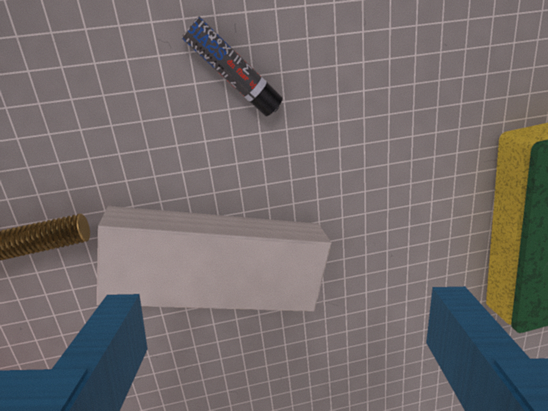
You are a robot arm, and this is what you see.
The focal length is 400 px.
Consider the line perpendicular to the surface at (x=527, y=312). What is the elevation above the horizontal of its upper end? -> 90°
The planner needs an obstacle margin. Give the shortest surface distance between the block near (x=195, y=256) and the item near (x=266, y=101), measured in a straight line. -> 48 mm
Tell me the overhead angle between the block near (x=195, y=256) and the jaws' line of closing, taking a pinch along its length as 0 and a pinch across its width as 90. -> 11°
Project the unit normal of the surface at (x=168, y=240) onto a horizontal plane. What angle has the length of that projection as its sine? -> 0°
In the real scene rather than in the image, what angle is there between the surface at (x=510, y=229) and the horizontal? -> 90°
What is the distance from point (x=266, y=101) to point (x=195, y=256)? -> 69 mm
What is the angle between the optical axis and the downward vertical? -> 25°
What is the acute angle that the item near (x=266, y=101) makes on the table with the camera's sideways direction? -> 43°
